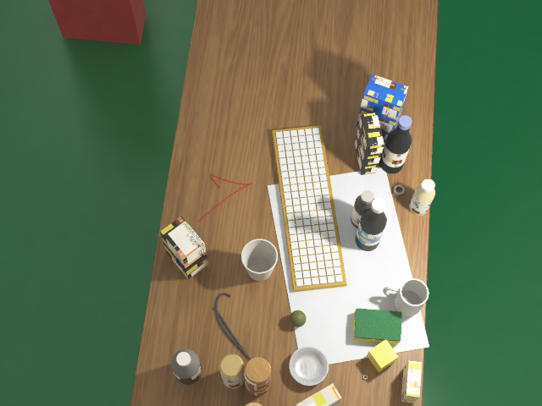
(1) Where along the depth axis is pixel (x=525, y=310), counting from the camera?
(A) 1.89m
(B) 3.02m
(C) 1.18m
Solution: B
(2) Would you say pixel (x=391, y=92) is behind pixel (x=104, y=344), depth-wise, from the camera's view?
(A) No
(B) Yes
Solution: A
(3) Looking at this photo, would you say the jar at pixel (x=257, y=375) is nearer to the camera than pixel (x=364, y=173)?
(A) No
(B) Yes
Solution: B
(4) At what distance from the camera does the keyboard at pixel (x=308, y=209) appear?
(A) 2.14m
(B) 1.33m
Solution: A
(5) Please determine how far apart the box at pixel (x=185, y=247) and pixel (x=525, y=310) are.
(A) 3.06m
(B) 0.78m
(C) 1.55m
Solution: C
